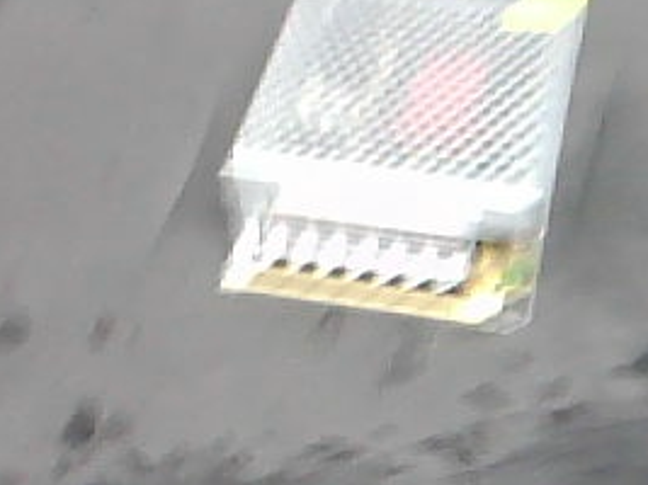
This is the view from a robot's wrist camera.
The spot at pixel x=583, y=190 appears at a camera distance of 0.422 m.
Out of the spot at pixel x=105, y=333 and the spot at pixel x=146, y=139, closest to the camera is the spot at pixel x=105, y=333.
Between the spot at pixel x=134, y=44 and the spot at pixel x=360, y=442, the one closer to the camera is the spot at pixel x=360, y=442.
